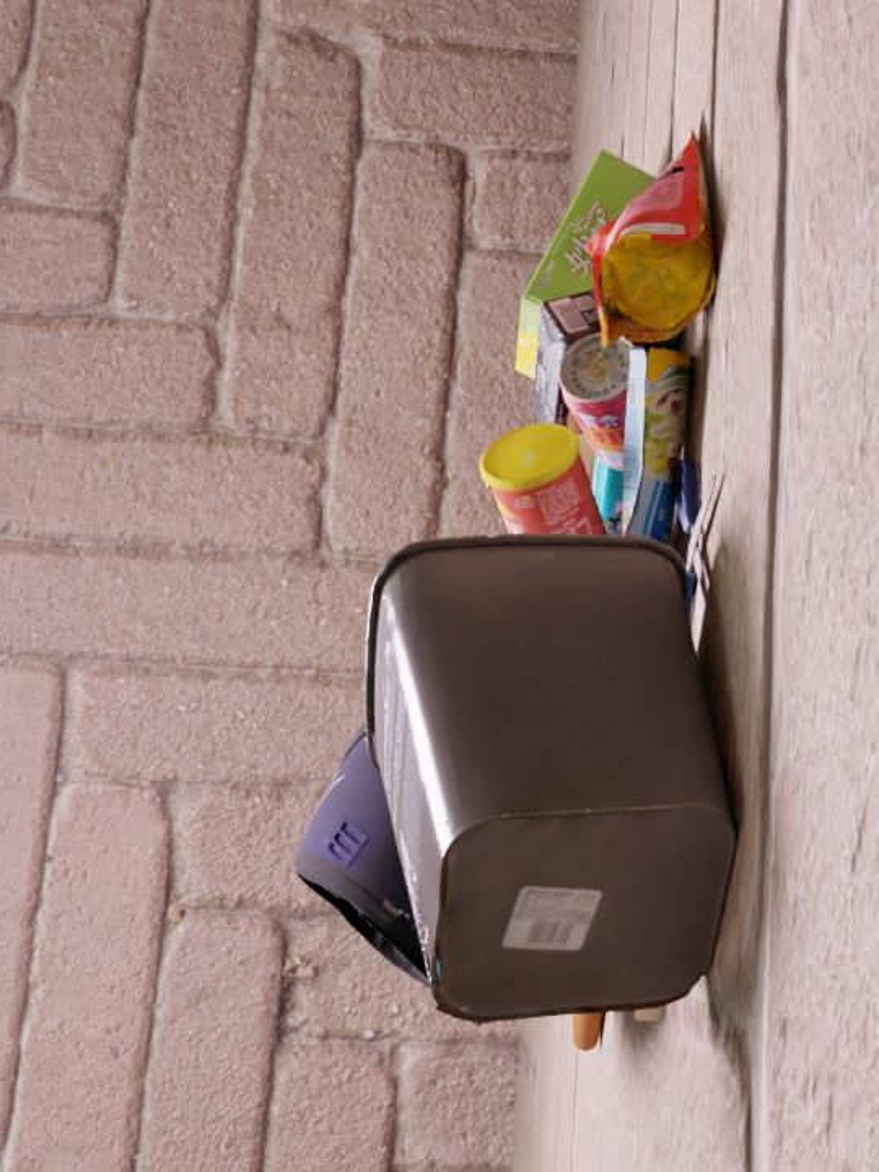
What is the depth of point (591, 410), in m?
1.065
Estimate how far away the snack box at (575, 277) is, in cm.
137.5
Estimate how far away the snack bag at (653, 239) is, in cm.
105.0
